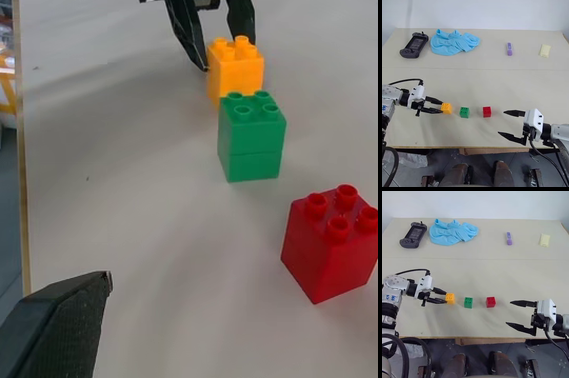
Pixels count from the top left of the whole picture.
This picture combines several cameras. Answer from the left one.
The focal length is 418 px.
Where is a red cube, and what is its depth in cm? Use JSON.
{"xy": [337, 244], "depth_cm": 16.9}
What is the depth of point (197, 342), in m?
0.18
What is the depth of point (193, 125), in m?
0.29
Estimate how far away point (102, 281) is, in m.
0.10
